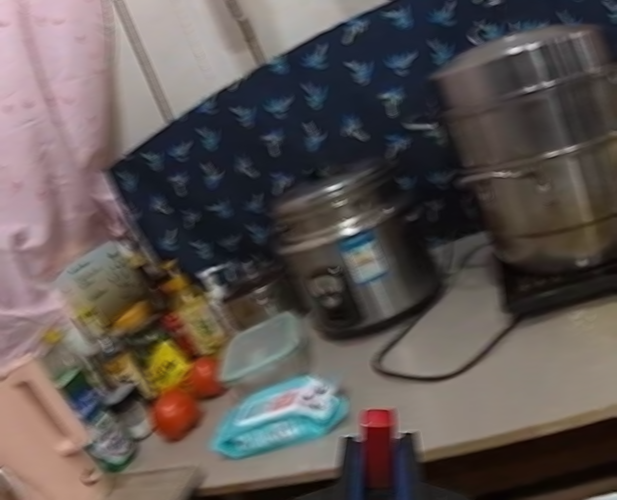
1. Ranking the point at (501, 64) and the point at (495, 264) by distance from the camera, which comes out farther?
The farther one is the point at (495, 264).
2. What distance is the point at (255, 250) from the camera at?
It's roughly 1233 mm from the lens.
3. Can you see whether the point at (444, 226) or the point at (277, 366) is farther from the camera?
Probably the point at (444, 226).
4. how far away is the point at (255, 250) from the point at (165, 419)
Just about 527 mm.
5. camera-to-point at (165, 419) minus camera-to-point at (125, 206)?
My estimate is -469 mm.
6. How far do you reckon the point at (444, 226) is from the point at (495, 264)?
198 mm or so.
